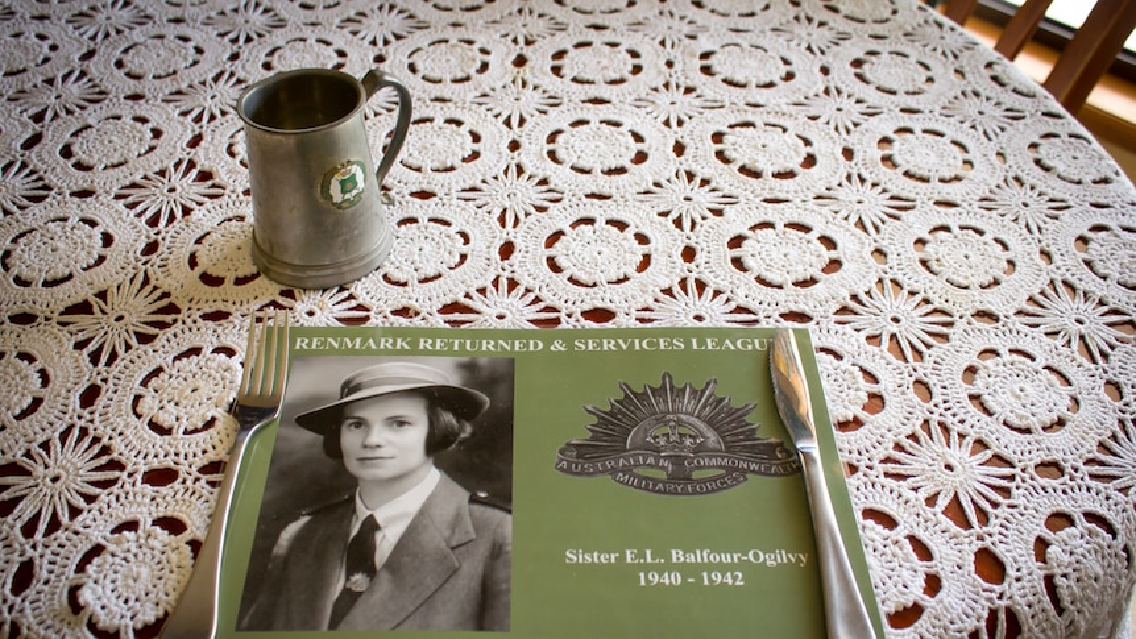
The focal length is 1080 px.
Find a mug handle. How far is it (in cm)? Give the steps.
Position in the image: (399, 124)
Edges: (381, 183), (384, 71)
Size in pixels = sqrt((384 - 381)^2 + (183 - 71)^2) = 112 px
Physical size ≈ 6.6 cm
Depth = focal length * physical size / size in pixels = 1080 * 6.6 / 112 = 63.6 cm
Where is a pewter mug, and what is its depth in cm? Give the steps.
Position in the image: (316, 174)
Edges: (316, 69), (319, 287)
Size in pixels = sqrt((319 - 316)^2 + (287 - 69)^2) = 218 px
Physical size ≈ 13.1 cm
Depth = focal length * physical size / size in pixels = 1080 * 13.1 / 218 = 64.9 cm
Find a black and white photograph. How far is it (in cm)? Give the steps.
Position in the image: (388, 498)
Edges: (314, 630), (467, 359)
Size in pixels = sqrt((467 - 314)^2 + (630 - 359)^2) = 311 px
Physical size ≈ 16.6 cm
Depth = focal length * physical size / size in pixels = 1080 * 16.6 / 311 = 57.6 cm
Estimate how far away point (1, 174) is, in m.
0.748
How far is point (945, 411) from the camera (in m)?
0.624
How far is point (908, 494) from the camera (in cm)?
58.7
